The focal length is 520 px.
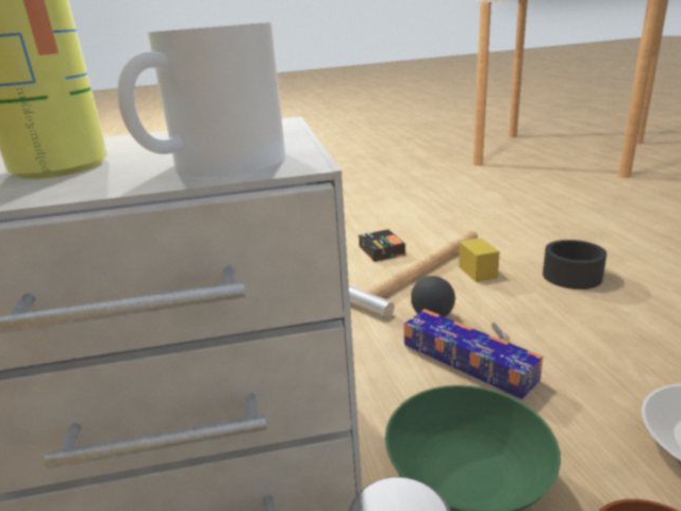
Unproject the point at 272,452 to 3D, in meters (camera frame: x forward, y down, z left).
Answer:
(0.423, 0.162, 0.055)

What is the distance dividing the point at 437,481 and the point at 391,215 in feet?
2.481

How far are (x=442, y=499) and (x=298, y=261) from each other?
19.8 cm

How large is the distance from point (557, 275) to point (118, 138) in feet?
2.234

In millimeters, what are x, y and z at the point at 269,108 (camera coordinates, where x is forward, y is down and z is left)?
(361, -103, 49)

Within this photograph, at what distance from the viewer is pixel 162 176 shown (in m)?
0.369

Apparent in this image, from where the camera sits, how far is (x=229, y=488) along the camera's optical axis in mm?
429

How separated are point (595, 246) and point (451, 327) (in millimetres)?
344

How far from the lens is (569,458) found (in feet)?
1.750

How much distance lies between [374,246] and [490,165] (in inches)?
27.48

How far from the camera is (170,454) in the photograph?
1.325 feet

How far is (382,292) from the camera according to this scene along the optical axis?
33.12 inches

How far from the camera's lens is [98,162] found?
40.8 centimetres

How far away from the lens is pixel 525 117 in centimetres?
210.7

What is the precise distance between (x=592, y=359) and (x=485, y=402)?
0.205 m

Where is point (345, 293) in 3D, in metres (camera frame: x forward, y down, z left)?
(0.388, 0.028, -0.004)

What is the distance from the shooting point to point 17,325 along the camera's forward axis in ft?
0.987

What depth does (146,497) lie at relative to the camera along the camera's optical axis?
0.417m
